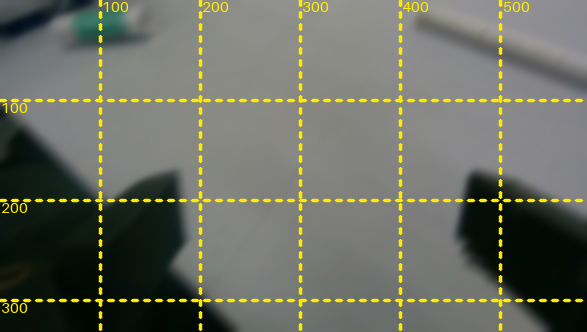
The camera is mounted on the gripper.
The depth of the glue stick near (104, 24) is 276 millimetres.
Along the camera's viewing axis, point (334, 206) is 181 millimetres out.
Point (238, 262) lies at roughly 178 millimetres from the camera.
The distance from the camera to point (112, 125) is 246 millimetres.
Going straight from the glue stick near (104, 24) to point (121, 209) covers 283 millimetres.
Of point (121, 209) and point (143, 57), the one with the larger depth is point (143, 57).
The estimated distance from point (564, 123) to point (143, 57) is 325 millimetres.
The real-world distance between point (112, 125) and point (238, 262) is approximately 163 millimetres.
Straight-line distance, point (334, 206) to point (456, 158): 79 millimetres.
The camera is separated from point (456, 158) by 180 millimetres.
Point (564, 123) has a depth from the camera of 177 millimetres.
